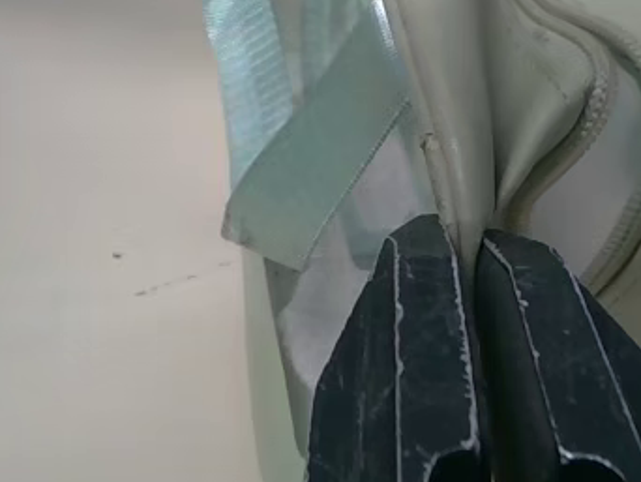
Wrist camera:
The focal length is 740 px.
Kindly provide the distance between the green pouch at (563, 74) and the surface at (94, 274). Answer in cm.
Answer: It comes to 19.3 centimetres.
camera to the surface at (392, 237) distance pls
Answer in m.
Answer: That's 0.088 metres.
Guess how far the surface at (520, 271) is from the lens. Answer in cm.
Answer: I'd estimate 7.9 centimetres.
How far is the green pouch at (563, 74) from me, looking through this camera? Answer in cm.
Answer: The camera is 9.7 centimetres from the green pouch at (563, 74).
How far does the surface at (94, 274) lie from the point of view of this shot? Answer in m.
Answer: Roughly 0.255 metres.
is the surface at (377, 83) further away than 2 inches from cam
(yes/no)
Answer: yes
